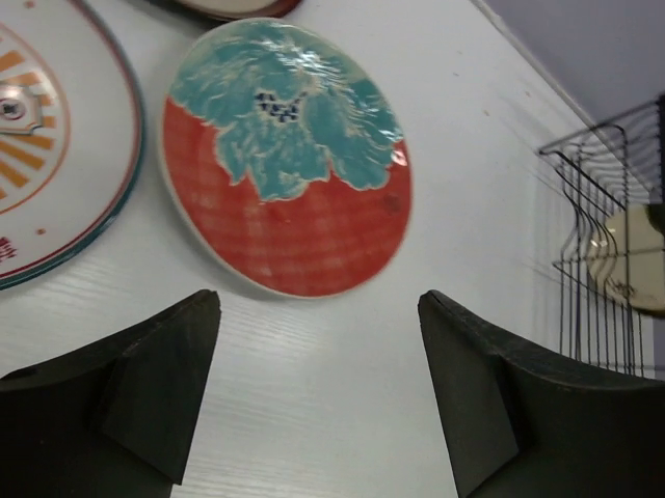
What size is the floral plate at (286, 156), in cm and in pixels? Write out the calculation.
Actual size ≈ 20.7 cm
Edge pixels: (218, 27), (350, 289)
Size in pixels = sqrt((350 - 218)^2 + (289 - 27)^2) = 293 px
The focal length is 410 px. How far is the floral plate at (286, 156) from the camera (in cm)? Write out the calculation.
Depth = focal length * actual size / size in pixels = 410 * 20.7 / 293 = 29.0 cm
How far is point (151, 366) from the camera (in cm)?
9.7
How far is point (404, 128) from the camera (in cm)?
40.8
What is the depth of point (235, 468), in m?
0.27
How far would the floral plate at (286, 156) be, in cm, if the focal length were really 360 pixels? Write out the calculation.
Depth = focal length * actual size / size in pixels = 360 * 20.7 / 293 = 25.4 cm
